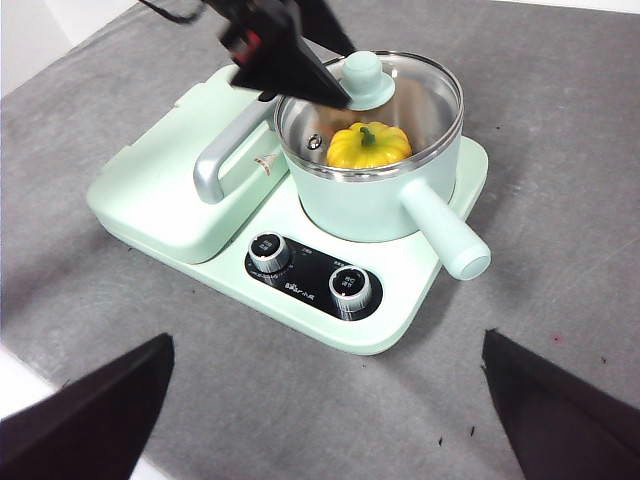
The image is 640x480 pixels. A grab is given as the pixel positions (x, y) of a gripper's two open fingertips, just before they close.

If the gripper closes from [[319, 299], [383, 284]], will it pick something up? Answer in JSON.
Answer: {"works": true}

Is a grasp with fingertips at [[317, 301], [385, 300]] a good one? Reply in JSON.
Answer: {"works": true}

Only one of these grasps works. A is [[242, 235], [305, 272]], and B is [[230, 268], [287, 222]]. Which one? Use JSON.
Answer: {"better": "A", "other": "blocked"}

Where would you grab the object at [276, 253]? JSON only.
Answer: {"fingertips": [[255, 229], [288, 283]]}

